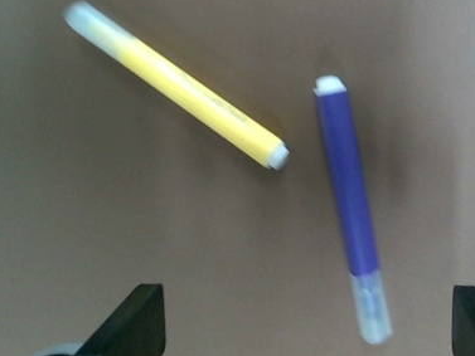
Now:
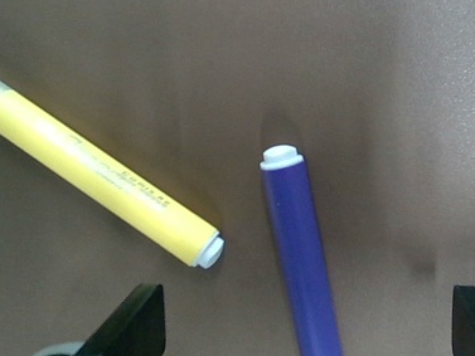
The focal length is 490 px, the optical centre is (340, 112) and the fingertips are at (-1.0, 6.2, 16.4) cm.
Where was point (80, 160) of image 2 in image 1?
[187, 90]
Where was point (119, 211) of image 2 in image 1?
[214, 127]
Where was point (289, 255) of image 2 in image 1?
[335, 160]
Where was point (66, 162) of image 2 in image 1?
[177, 92]
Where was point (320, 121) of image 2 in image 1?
[357, 57]
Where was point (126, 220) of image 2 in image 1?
[219, 133]
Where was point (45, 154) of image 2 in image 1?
[163, 86]
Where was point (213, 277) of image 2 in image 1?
[280, 178]
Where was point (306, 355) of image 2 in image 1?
[348, 237]
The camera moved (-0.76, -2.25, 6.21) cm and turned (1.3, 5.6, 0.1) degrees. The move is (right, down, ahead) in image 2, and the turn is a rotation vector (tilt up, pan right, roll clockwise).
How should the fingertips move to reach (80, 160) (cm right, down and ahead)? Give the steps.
In image 1: (187, 90)
Lens distortion: small
Without the rotation = (187, 90) rotated by (-1.3, -5.6, -0.1) degrees = (133, 101)
Disparity in y = 101 − 160 = -59 px
Pixels from centre = 101 − 112 = -11 px
Depth = (focal length × move down − pixels from centre × move ahead) ÷ disparity = (490 × (-2.25) − (-11) × 6.21) ÷ (-59) = (-1102.5 − (-68.31)) ÷ (-59) = -1034.19 ÷ (-59) = 17.5 cm
Right of the camera = (x − centre x) × depth ÷ focal length = (80 − 340) × 17.5 ÷ 490 = -9.3 cm
Down from the camera = (y − centre y) × depth ÷ focal length = (160 − 112) × 17.5 ÷ 490 = 1.7 cm
From the fingertips = (right, down, depth) − fingertips = (-9.3, 1.7, 17.5) − (-1.0, 6.2, 16.4) = (-8.3, -4.5, 1.1) cm
Between the fingers? no
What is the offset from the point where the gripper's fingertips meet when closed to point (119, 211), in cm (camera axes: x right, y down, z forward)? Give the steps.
In image 1: (214, 127)
Lens distortion: small
Without the rotation = (214, 127) rotated by (-1.3, -5.6, -0.1) degrees = (161, 139)
Disparity in y = 139 − 211 = -72 px
Pixels from centre = 139 − 112 = 27 px
Depth = (focal length × move down − pixels from centre × move ahead) ÷ disparity = (490 × (-2.25) − 27 × 6.21) ÷ (-72) = (-1102.5 − 167.67) ÷ (-72) = -1270.17 ÷ (-72) = 17.6 cm
Right of the camera = (x − centre x) × depth ÷ focal length = (119 − 340) × 17.6 ÷ 490 = -7.9 cm
Down from the camera = (y − centre y) × depth ÷ focal length = (211 − 112) × 17.6 ÷ 490 = 3.6 cm
From the fingertips = (right, down, depth) − fingertips = (-7.9, 3.6, 17.6) − (-1.0, 6.2, 16.4) = (-6.9, -2.6, 1.2) cm
Between the fingers? no
